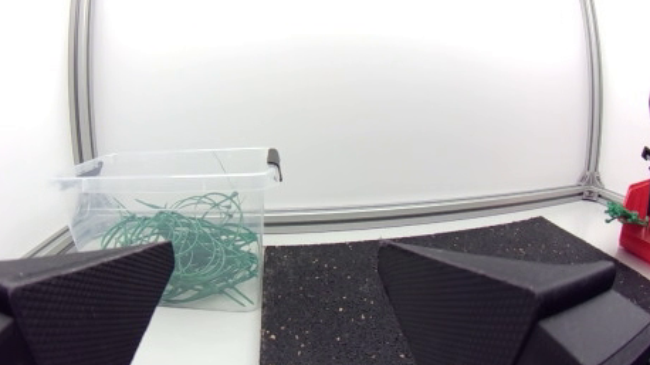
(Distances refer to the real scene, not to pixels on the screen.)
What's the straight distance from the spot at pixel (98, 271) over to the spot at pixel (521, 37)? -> 0.89 metres.
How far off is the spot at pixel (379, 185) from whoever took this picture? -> 0.67 metres.
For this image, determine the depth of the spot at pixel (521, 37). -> 0.64 metres.
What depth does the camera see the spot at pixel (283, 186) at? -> 0.63 metres.
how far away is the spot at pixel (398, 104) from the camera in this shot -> 0.63 metres.
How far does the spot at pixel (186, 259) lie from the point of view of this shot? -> 0.33 metres.
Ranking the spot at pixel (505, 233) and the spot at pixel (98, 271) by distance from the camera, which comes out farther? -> The spot at pixel (505, 233).
